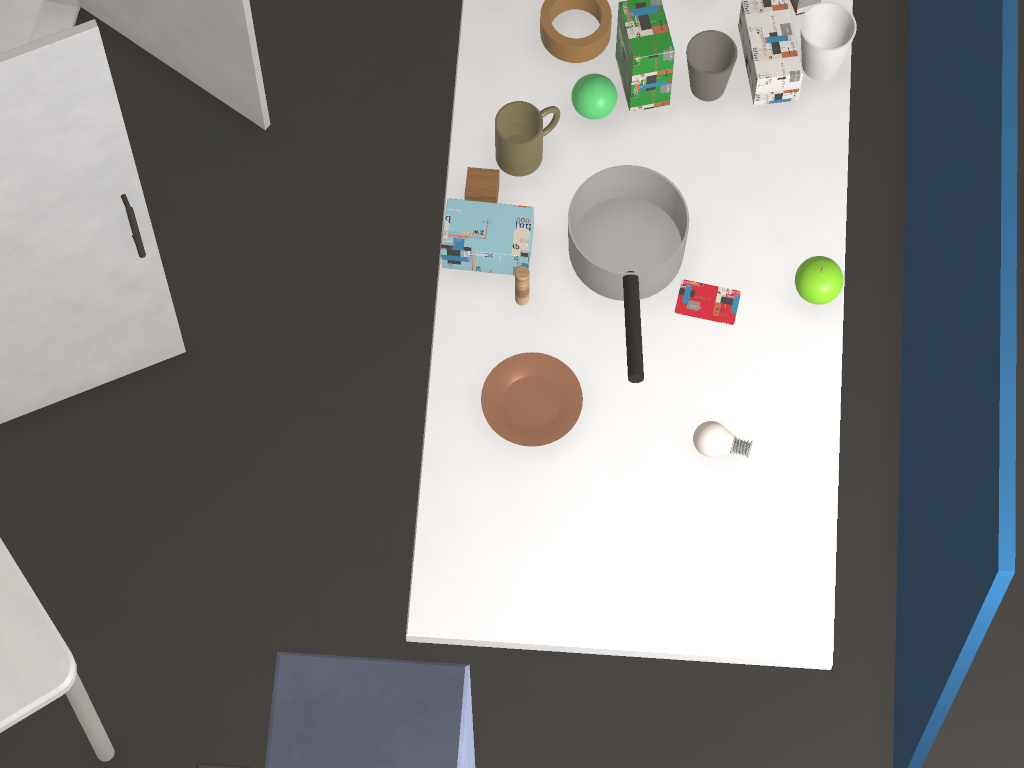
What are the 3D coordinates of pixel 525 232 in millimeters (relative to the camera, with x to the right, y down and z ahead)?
(19, -213, 4096)

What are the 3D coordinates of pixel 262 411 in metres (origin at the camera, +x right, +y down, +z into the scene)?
(-0.408, 0.045, 4.762)

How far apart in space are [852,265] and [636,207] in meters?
0.785

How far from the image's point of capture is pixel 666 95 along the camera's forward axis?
421.8 centimetres

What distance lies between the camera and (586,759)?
4535 mm

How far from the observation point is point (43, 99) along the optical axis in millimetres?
3913

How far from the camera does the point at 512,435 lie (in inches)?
158.89

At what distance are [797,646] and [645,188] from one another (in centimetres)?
69.8

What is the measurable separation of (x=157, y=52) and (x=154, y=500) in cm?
80.8

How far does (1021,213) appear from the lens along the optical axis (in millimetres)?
4896

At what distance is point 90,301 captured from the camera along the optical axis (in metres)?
4.497

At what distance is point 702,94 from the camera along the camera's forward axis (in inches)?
166.51

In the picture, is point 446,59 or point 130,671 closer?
point 130,671

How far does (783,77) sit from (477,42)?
45.8cm

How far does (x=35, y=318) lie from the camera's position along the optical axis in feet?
14.670

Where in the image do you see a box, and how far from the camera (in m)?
[644,54], 4.098 m

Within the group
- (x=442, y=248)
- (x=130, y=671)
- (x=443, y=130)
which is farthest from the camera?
(x=443, y=130)

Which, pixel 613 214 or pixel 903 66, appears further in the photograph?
pixel 903 66

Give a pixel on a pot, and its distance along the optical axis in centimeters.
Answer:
(628, 242), 415.9 centimeters
